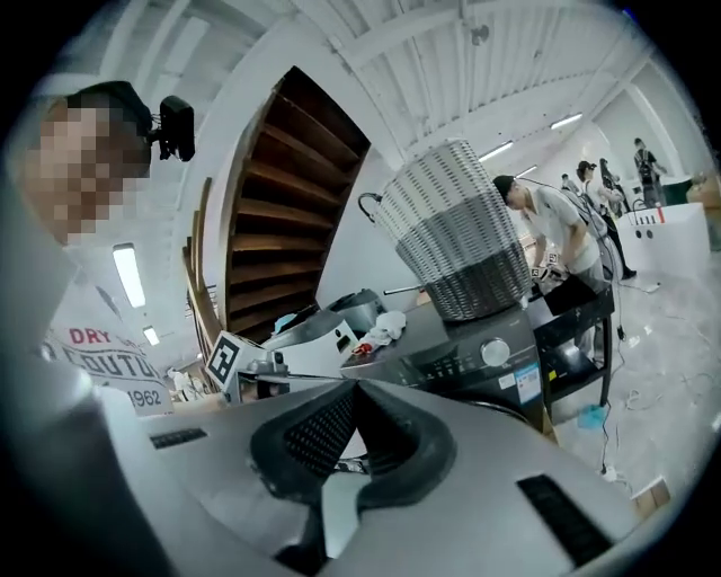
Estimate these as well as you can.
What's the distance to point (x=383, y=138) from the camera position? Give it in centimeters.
137.4 cm.
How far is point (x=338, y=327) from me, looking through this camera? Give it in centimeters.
101.9 cm.
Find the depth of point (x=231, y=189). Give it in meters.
0.832 m.
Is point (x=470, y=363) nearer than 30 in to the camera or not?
Yes.
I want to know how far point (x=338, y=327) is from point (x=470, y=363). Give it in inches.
30.8 in.
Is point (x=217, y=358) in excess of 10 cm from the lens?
Yes.
